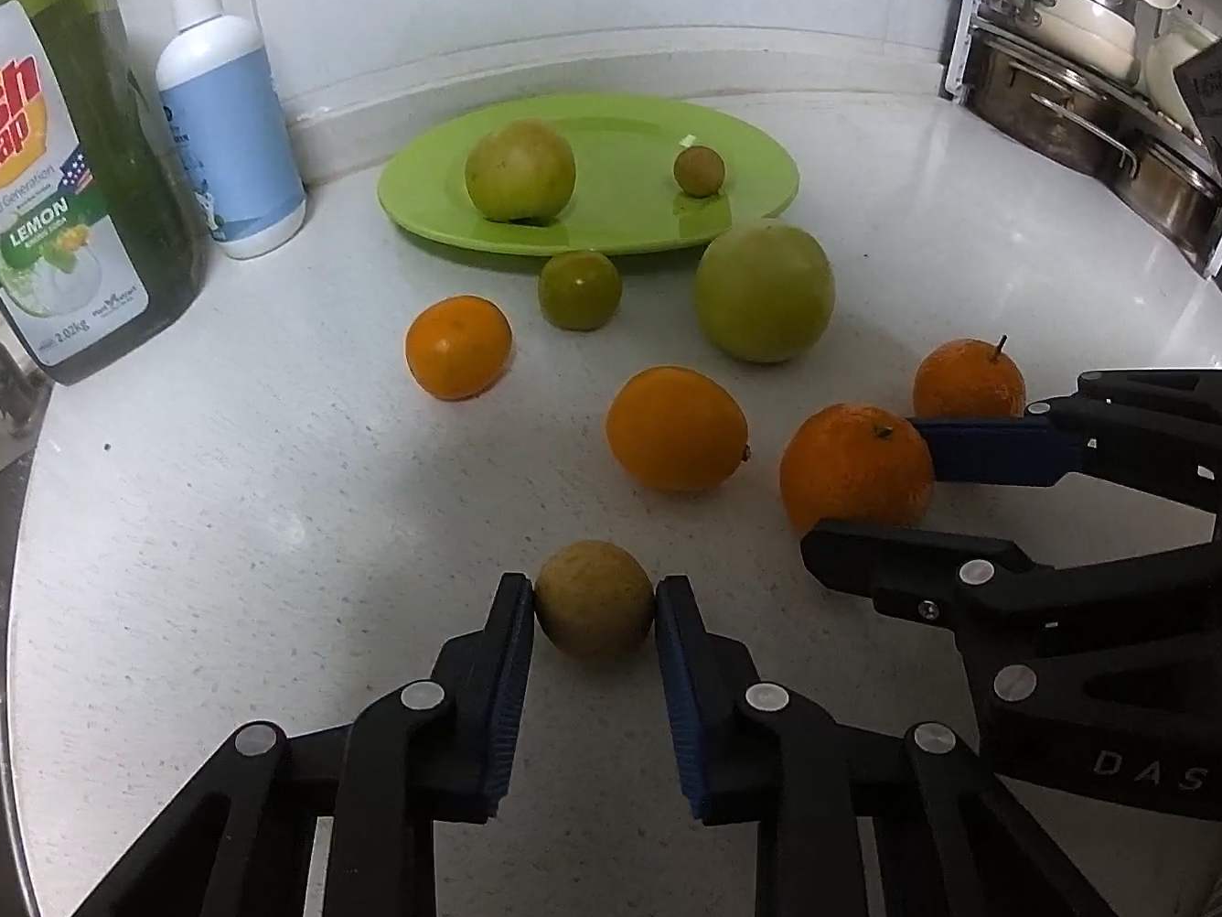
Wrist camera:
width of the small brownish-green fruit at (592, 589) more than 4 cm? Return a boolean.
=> False
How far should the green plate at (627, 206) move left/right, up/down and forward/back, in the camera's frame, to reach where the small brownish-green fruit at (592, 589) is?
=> Left: 1.7 cm; down: 14.5 cm; back: 13.8 cm.
